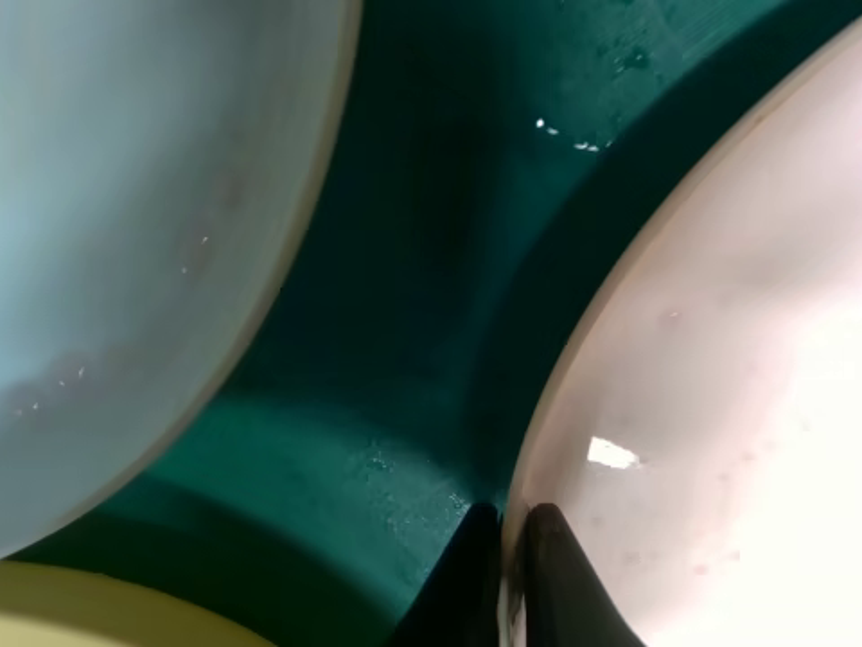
jaw alignment to the white plate at <137, 115> (m): left 0.05; up 0.06
